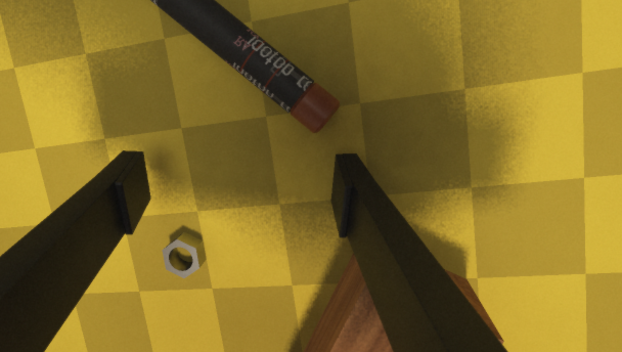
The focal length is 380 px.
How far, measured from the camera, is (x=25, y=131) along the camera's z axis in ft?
0.43

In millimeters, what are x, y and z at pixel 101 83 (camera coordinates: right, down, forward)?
(-74, -33, 124)

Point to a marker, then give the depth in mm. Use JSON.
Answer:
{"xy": [209, 22], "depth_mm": 104}

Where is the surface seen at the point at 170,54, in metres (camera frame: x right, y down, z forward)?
(-0.047, -0.041, 0.119)

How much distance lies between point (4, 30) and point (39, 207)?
6.7cm

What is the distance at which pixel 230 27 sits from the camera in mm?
105

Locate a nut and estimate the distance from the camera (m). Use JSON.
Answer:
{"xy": [177, 261], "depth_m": 0.135}

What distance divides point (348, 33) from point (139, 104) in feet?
0.24

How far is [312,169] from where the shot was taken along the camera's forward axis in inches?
4.93

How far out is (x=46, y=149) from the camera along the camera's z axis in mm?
132

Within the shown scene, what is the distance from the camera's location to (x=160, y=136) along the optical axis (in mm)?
127

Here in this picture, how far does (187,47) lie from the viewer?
0.12 m

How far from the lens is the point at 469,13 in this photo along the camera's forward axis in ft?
0.36

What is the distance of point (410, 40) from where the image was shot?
113mm
